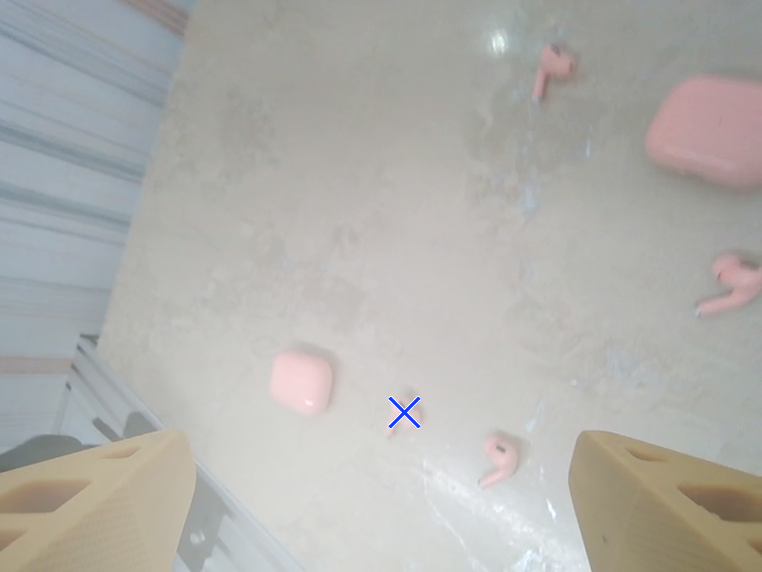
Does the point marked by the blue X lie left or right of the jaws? right
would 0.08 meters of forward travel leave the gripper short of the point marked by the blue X Yes
